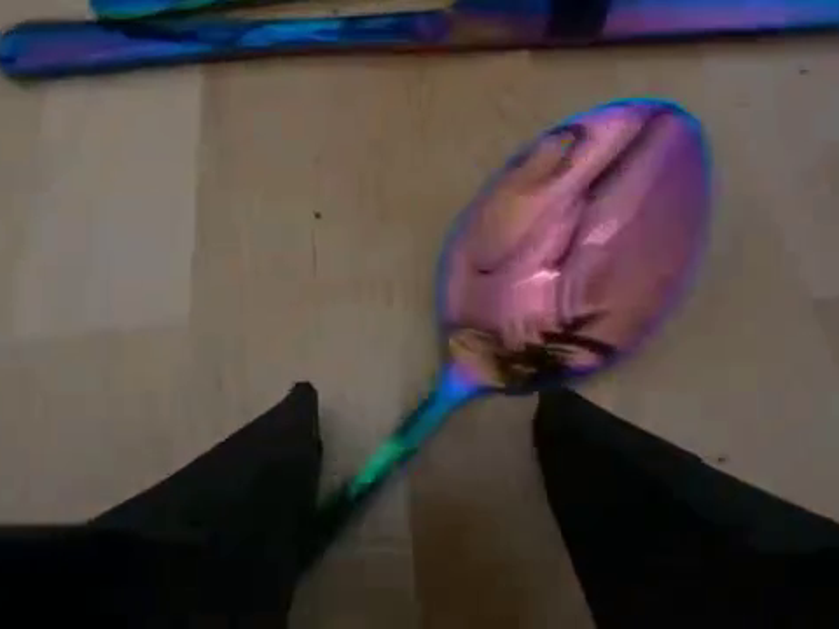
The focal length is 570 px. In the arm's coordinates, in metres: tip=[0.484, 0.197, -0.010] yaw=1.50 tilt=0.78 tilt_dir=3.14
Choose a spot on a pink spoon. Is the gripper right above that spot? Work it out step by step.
Pink spoon: at (565, 245)
Where the gripper would land: (424, 413)
Error right in the picture ≈ 0.024 m
Error up in the picture ≈ 0.025 m
Picture right, in the arm's axes = (cos(yaw), sin(yaw)) = (cos(1.50), sin(1.50)) = (0.071, 0.997)
Picture up, in the arm's axes = (-sin(yaw), cos(yaw)) = (-0.997, 0.071)
Move = error right * picture right + error up * picture up = 0.024 * (0.071, 0.997) + 0.025 * (-0.997, 0.071) = (-0.023, 0.026) m
New position = tip + move = (0.484, 0.197) + (-0.023, 0.026) = (0.461, 0.223) m
Distance to move = sqrt((-0.023)^2 + 0.026^2) = 0.035 m
Lined up (within 0.02 m)? 0.035 >= 0.02, so no
